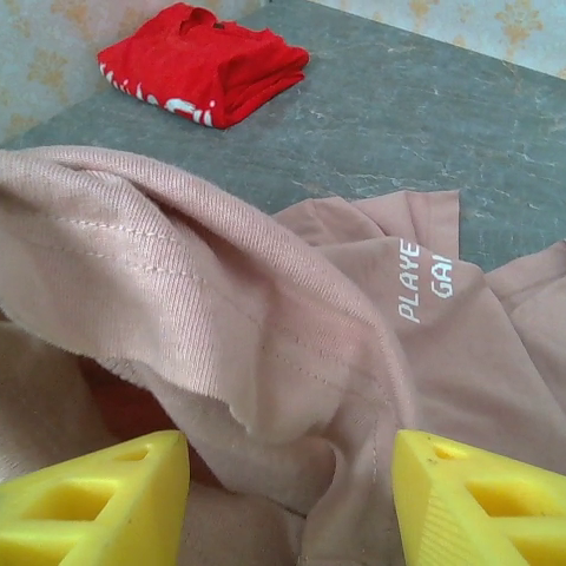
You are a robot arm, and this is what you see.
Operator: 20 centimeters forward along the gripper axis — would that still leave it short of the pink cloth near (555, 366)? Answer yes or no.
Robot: No
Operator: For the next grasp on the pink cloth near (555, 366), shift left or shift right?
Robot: Hmm, right.
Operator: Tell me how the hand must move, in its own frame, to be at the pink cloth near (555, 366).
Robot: Shift 15.3 centimeters to the right, 8.8 centimeters down and 14.6 centimeters forward.
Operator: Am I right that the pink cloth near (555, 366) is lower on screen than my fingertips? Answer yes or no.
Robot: No.
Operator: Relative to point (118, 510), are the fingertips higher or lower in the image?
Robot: The fingertips are higher in the image.
